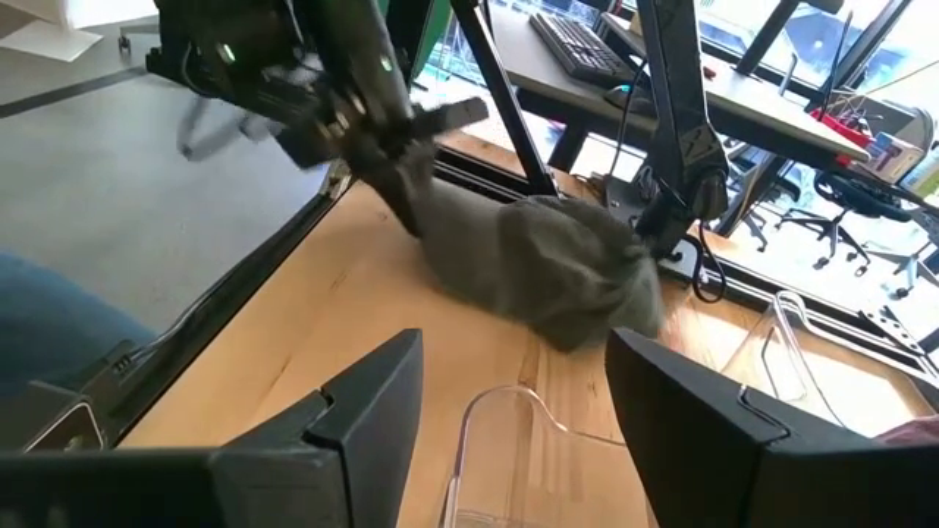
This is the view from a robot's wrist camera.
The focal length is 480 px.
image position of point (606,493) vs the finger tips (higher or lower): lower
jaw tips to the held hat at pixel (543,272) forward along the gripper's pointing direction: 10.9 in
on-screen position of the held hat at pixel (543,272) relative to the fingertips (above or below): above
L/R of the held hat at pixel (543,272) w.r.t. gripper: right
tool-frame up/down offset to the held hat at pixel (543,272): down by 3.6 in
